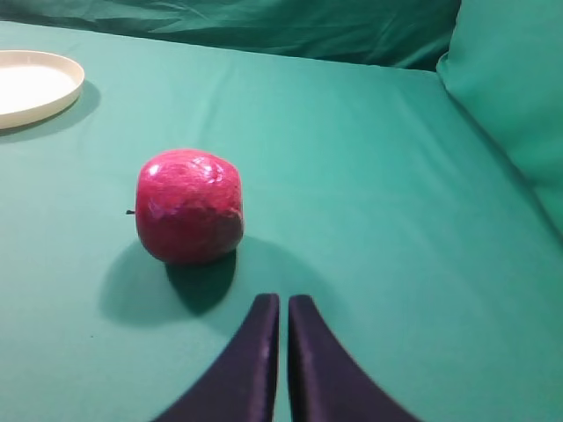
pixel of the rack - can't see any rack
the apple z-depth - 26.8 centimeters
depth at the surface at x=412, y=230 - 36.6 centimeters
